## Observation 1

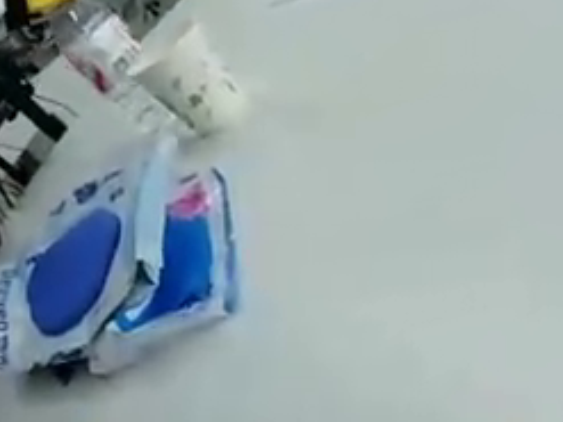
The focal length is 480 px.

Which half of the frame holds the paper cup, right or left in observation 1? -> left
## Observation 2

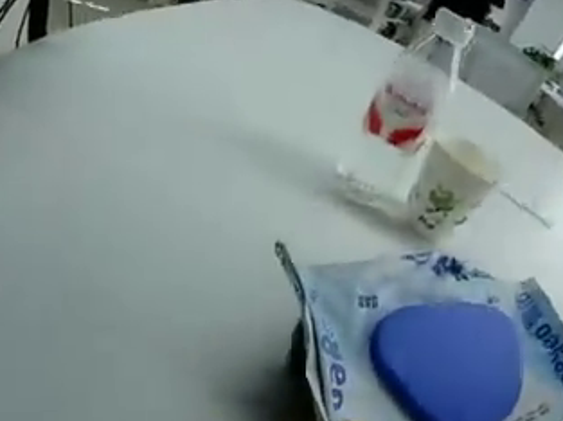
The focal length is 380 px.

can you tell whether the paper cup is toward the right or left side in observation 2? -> right
